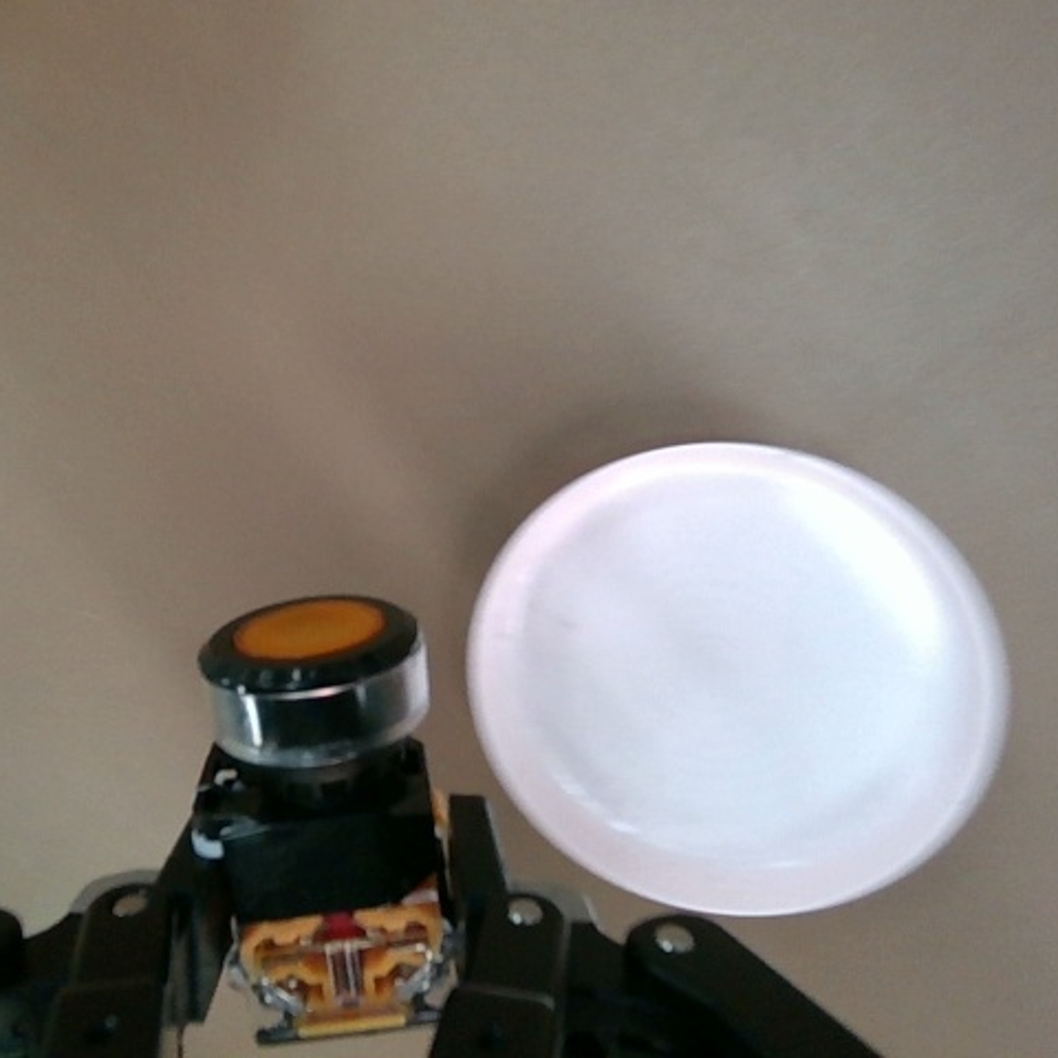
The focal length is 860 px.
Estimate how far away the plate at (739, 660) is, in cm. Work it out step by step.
Actual span: about 19.2 cm
Edge pixels: (470, 678), (1006, 678)
Span in the image = 1006 - 470 = 536 px
Depth = focal length * actual span / span in the image = 860 * 19.2 / 536 = 30.8 cm
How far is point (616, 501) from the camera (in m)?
0.330
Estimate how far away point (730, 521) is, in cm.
31.7
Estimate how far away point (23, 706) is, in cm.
46.7
